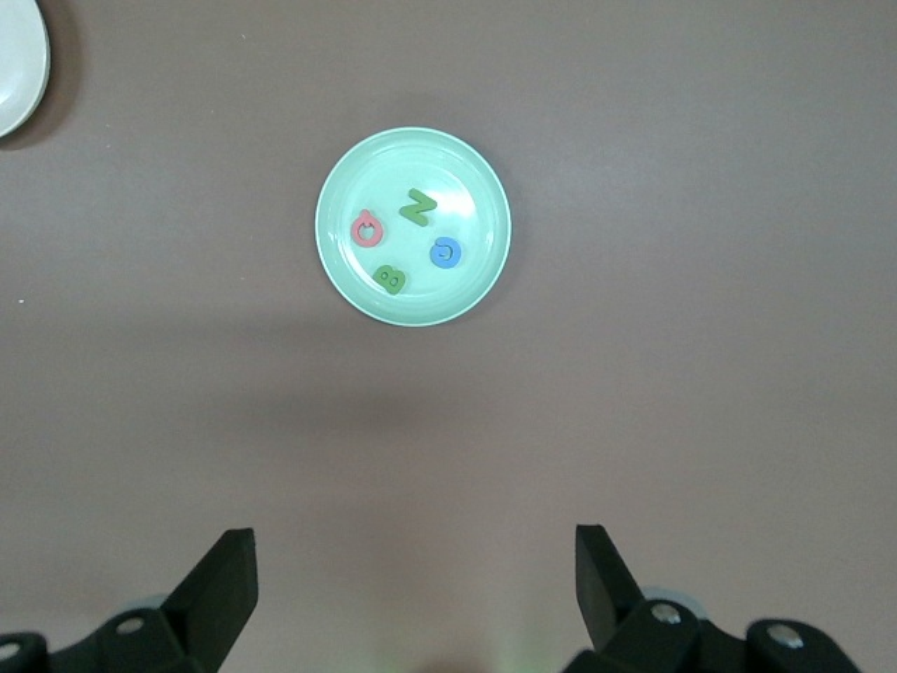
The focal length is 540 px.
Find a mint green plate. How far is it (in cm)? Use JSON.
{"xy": [412, 218], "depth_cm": 56.7}
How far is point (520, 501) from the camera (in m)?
0.623
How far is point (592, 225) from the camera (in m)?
0.567
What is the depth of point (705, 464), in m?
0.610
